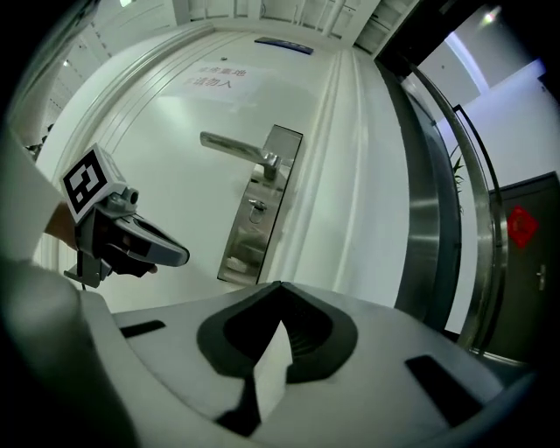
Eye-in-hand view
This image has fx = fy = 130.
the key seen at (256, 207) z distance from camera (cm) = 22.1
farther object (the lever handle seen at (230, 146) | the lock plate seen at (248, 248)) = lock plate
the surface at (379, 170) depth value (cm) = 25.3
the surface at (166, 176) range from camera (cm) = 20.9
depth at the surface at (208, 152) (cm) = 23.1
